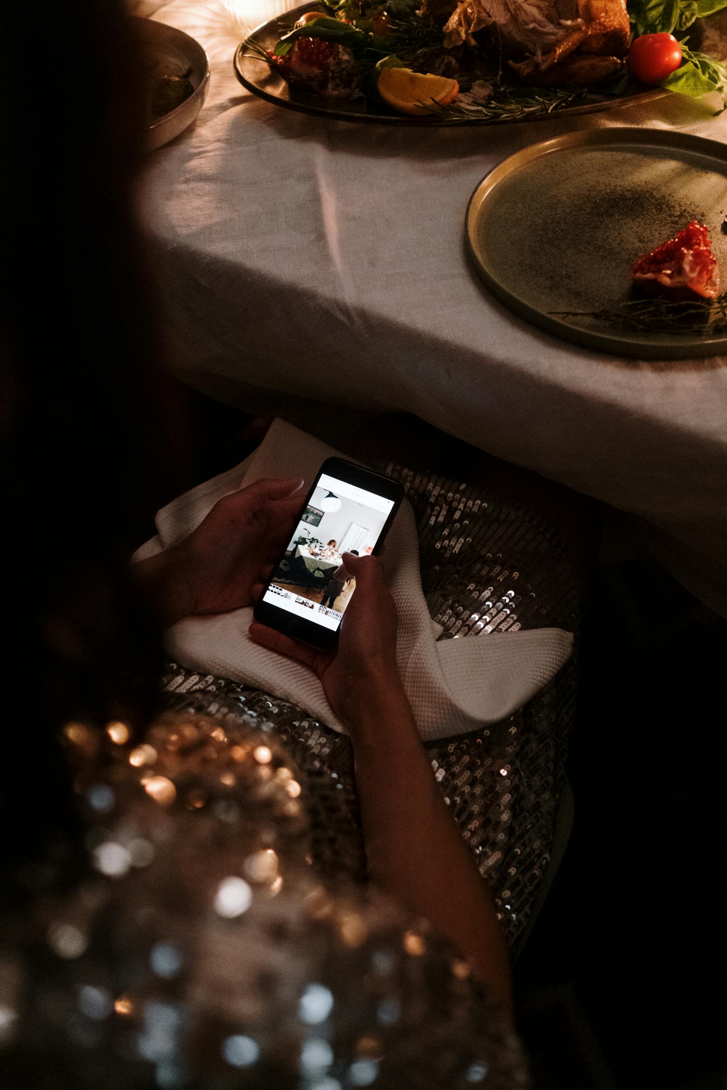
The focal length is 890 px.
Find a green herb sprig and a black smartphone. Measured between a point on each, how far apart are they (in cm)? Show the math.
Green herb sprig: at (511, 105), depth ≈ 67.7 cm
Black smartphone: at (323, 549), depth ≈ 67.7 cm
Difference in the image plane ≈ 36.7 cm
Depth difference = 67.7 − 67.7 = 0.0 cm
Straight-line distance = √(difference in the image plane² + depth difference²) = √(36.7² + 0.0²) = 36.7 cm
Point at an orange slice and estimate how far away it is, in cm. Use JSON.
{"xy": [414, 90], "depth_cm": 68.0}
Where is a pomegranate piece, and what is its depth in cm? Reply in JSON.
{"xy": [320, 68], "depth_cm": 71.0}
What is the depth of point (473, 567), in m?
0.644
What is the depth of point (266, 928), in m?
0.342
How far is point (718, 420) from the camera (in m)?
0.536
